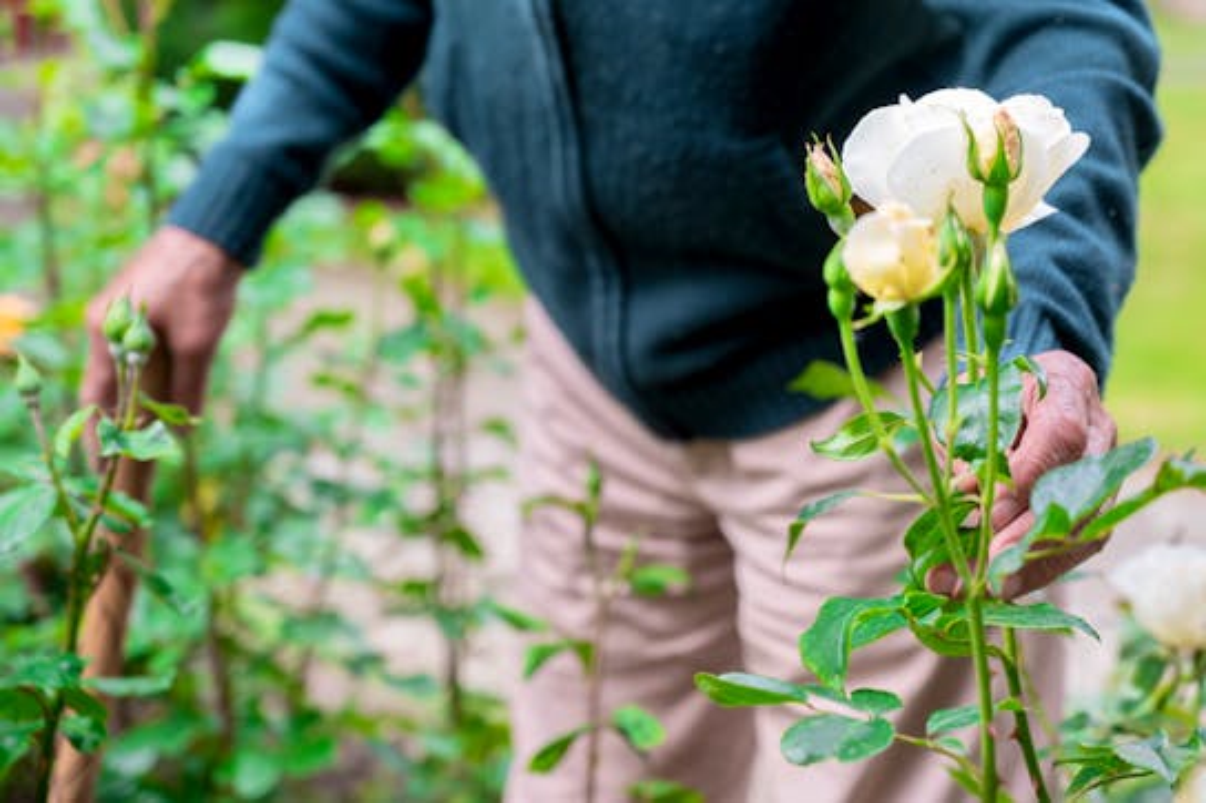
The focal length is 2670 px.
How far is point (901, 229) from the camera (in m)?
1.058
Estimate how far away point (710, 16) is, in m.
1.549
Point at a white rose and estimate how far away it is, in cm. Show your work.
Location: (943, 147)
Edge pixels: (843, 156), (1087, 147)
Size in pixels = sqrt((1087 - 843)**2 + (156 - 147)**2) = 244 px
Actual size ~ 10.0 cm
Depth = focal length * actual size / size in pixels = 2670 * 10.0 / 244 = 109.4 cm
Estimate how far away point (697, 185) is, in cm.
158.1
